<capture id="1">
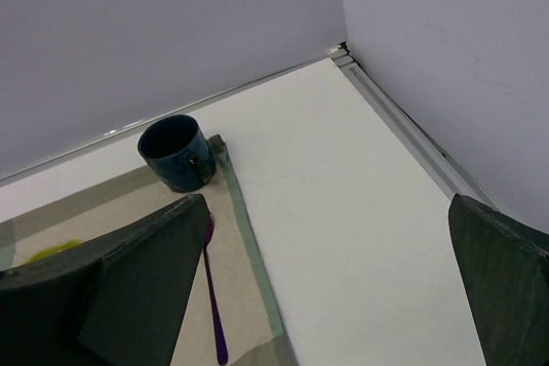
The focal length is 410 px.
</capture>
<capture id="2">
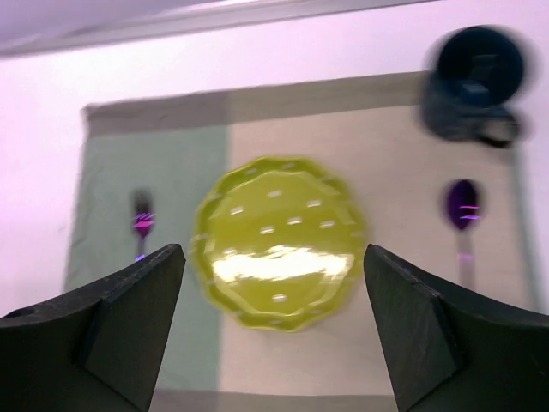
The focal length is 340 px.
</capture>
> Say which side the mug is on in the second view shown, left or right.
right
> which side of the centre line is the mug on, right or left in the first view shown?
left
